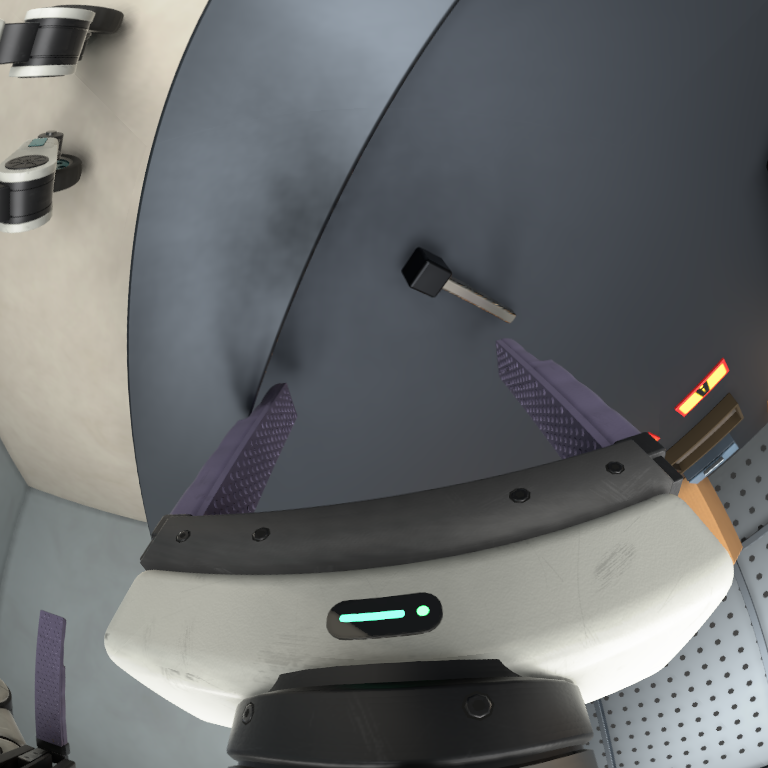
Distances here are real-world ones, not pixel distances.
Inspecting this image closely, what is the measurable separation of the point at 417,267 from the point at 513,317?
0.078 m

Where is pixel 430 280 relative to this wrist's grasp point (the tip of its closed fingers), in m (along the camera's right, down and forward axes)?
(0.018, -0.049, -0.038)

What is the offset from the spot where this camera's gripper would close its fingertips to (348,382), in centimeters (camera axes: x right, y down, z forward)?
(-3.0, 0.2, 3.1)

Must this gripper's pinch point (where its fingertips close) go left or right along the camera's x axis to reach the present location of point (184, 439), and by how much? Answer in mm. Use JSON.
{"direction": "left", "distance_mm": 122}

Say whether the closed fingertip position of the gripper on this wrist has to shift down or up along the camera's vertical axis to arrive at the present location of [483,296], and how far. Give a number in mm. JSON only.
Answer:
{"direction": "up", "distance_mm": 48}

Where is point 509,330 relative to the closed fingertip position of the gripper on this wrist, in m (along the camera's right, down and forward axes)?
(0.080, -0.034, 0.018)

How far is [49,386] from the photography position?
40.45 inches

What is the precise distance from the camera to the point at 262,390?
23.2 cm

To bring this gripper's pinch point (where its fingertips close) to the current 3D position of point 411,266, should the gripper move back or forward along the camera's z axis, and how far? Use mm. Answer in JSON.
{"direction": "back", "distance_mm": 35}

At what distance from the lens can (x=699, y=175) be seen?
0.144 meters

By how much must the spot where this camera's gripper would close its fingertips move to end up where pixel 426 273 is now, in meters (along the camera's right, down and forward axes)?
(0.016, -0.052, -0.041)

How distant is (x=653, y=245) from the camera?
0.186m

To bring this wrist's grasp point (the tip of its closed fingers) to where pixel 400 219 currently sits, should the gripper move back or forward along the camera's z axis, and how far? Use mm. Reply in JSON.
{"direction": "back", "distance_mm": 45}

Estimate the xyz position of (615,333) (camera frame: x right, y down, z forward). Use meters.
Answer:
(0.190, -0.041, 0.244)

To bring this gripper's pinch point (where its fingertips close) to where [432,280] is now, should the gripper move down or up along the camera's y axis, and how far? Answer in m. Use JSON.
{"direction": "up", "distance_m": 0.050}

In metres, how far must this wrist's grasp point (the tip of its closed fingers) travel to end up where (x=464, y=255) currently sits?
0.083

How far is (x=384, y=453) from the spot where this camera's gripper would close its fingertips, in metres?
0.118

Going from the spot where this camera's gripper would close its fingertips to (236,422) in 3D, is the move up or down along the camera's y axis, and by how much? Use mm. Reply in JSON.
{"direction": "down", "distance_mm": 22}
